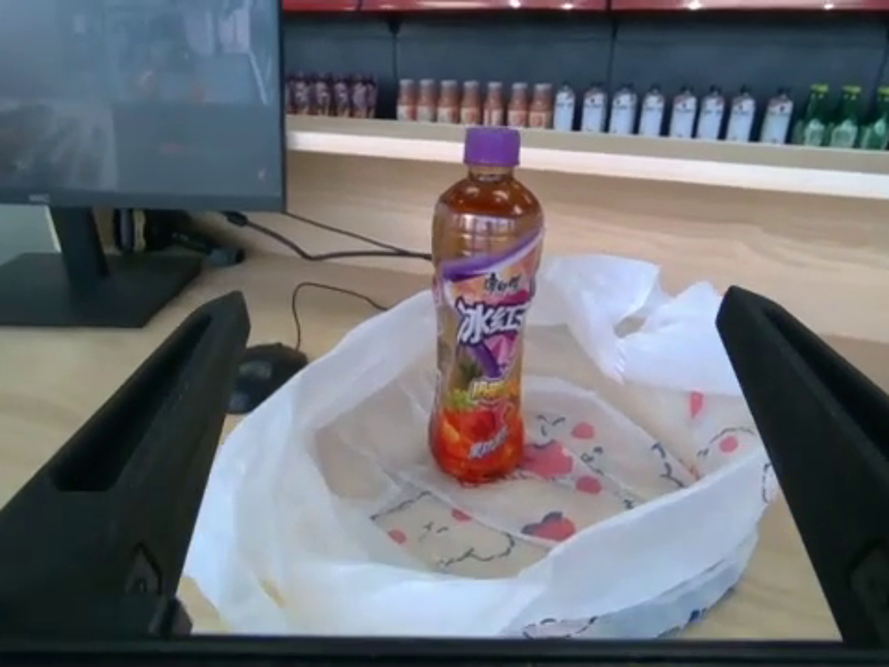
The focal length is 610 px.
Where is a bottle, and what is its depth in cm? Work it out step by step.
Location: (484, 304)
Edge pixels: (433, 306), (527, 306)
Size in the image = 527 − 433 = 94 px
Physical size ≈ 5.3 cm
Depth = focal length × physical size / size in the image = 610 × 5.3 / 94 = 34.4 cm
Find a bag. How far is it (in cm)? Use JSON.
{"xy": [299, 501], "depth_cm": 31.6}
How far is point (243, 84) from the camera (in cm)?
57.4
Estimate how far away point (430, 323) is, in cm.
43.0
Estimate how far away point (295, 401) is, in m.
0.323
